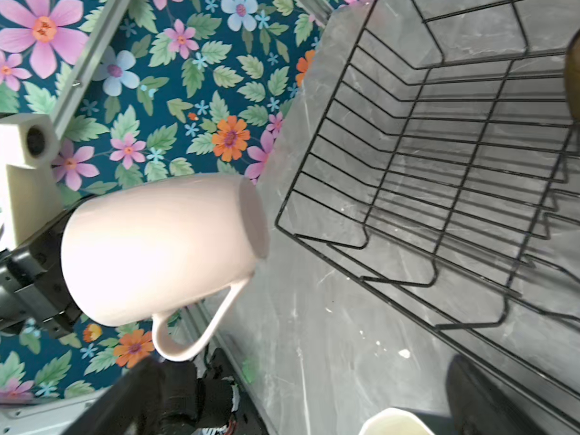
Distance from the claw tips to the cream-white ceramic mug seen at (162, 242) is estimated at 11.4 cm.
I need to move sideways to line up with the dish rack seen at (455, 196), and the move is 18.6 cm to the right.
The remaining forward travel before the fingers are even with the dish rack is 27.2 cm.
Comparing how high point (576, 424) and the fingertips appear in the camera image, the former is lower.
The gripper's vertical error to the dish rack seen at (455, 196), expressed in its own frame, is 9.2 cm down.
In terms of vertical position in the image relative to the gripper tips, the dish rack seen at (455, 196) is further up.
